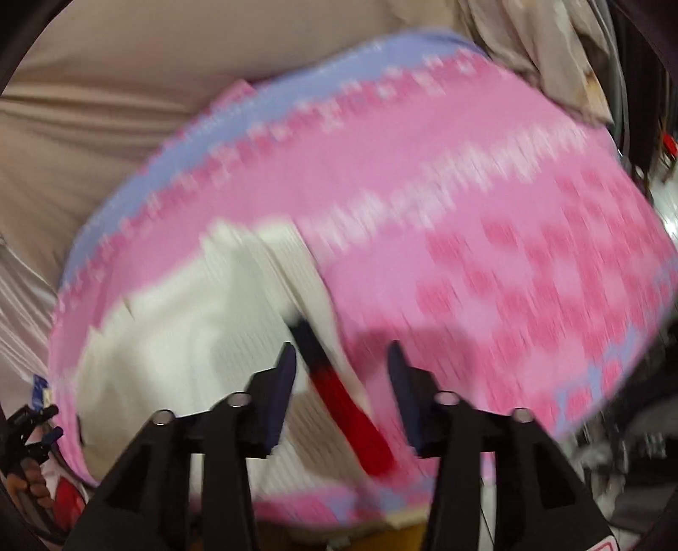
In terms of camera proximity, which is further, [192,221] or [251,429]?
[192,221]

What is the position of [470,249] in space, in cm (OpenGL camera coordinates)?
(11.7, 3.0, -20.9)

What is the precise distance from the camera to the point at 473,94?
292mm

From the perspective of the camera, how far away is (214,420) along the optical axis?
66 mm

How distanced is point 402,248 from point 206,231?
264mm

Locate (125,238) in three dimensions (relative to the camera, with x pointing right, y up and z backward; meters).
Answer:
(-0.467, 0.099, -0.429)

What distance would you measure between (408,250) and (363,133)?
193 mm

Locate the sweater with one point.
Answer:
[178,339]

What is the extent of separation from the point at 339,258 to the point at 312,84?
1.346ft

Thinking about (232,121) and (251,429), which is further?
(232,121)

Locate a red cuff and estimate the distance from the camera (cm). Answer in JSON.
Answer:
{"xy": [352, 420], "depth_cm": 15.7}

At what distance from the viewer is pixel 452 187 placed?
0.783 ft

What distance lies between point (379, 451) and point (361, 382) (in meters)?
0.057

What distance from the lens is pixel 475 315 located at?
0.187 m

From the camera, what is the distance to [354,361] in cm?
20.2

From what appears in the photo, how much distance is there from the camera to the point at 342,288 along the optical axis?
0.231m

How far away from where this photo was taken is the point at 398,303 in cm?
21.1

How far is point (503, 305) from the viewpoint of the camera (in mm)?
182

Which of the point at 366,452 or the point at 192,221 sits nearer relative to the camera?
the point at 366,452
